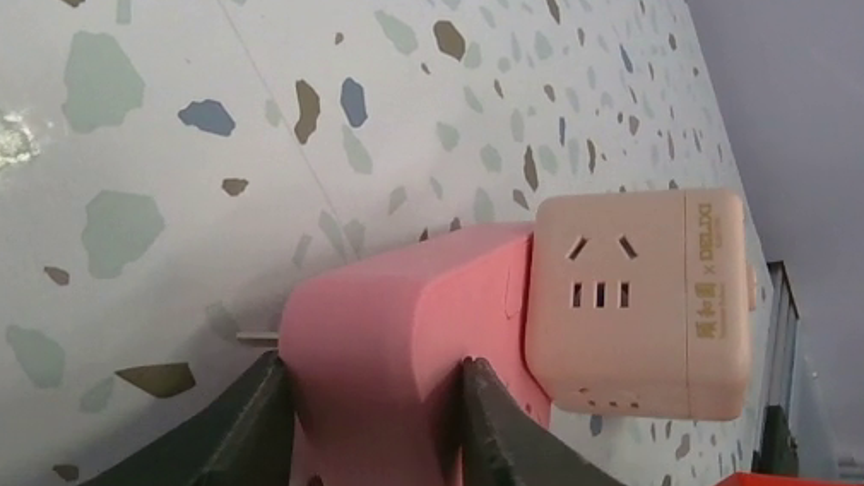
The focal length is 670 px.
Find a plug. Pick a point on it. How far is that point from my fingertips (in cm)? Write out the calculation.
Where the fingertips would meet: at (374, 367), depth ≈ 14.8 cm
Plug: at (642, 278), depth ≈ 18.1 cm
Ahead = object depth - fingertip depth = 18.1 - 14.8 = 3.3 cm
Right of the fingertips ≈ 7.1 cm
Down from the fingertips ≈ -1.9 cm
Distance = √(ahead² + right² + down²) = √(3.3² + 7.1² + (-1.9)²) = 8.1 cm
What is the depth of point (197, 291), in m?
0.156
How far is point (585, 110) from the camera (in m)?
0.360
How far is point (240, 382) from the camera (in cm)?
12.0
